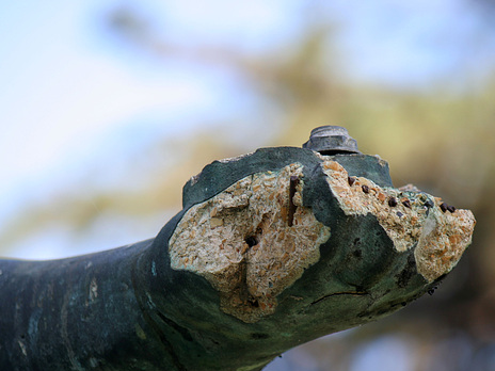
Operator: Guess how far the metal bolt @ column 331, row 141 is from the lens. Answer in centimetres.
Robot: 58.9 centimetres.
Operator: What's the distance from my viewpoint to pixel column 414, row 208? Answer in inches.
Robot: 22.1 inches.
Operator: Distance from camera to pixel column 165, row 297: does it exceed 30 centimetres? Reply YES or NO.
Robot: YES.
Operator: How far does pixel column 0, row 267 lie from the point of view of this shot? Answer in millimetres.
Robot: 723 millimetres.
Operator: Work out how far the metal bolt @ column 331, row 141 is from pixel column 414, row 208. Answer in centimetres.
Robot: 5.6 centimetres.
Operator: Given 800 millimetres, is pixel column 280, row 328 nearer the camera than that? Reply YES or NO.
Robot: YES.
